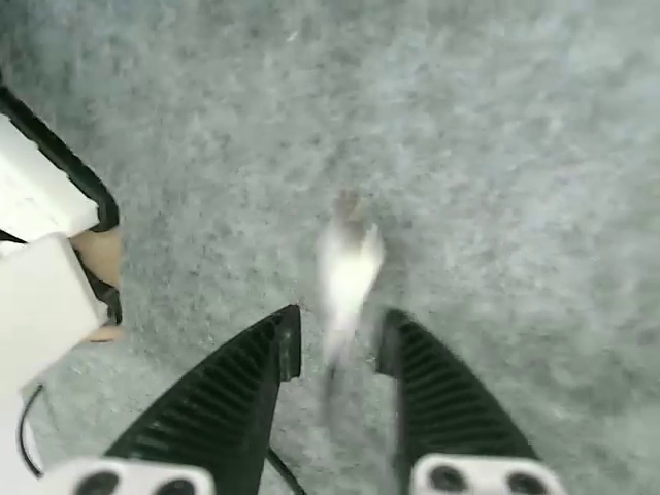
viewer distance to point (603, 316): 14.4 centimeters
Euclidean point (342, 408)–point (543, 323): 8.9 centimeters
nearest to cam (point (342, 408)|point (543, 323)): point (543, 323)
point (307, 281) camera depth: 17.0 centimeters
